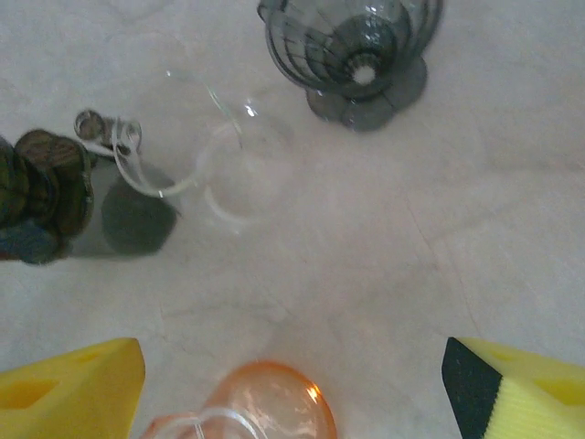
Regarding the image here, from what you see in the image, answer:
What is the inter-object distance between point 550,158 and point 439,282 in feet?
0.36

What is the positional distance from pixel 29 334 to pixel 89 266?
10.3cm

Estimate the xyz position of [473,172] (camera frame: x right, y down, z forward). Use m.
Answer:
(0.132, -0.034, 0.255)

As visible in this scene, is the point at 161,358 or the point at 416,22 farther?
the point at 161,358

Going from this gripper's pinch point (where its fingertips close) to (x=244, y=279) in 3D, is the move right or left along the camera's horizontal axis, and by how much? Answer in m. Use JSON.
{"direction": "left", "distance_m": 0.038}

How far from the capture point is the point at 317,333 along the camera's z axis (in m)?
0.28

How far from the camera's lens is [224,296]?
306mm

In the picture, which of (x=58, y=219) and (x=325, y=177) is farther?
(x=325, y=177)

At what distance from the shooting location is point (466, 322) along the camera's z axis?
0.807 feet

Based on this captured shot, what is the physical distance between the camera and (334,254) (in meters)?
0.28

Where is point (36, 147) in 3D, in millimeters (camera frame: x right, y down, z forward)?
(-179, -52, 252)

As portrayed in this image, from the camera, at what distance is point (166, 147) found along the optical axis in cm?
34.1

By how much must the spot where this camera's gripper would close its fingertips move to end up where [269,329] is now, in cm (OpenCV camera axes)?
(-1.7, 5.3, 19.8)

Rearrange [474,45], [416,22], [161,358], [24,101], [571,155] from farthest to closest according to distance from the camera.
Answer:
1. [24,101]
2. [161,358]
3. [474,45]
4. [571,155]
5. [416,22]

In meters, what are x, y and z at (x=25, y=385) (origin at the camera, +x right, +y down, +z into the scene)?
(-0.052, 0.033, 0.070)

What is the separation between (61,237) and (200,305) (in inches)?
4.81

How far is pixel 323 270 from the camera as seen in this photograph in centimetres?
28.2

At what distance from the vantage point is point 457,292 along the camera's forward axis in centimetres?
25.0

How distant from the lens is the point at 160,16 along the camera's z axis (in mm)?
361

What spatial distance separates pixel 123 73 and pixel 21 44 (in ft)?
0.55

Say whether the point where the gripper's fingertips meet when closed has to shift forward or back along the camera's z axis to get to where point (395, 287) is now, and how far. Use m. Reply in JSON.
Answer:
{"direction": "forward", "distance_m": 0.170}

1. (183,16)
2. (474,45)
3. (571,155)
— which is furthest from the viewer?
(183,16)

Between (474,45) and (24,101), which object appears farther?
(24,101)

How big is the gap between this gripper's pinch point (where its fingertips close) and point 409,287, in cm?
18.9

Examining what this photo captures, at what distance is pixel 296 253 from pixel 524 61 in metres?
0.21

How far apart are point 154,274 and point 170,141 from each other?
126 millimetres

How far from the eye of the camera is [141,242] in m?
0.34
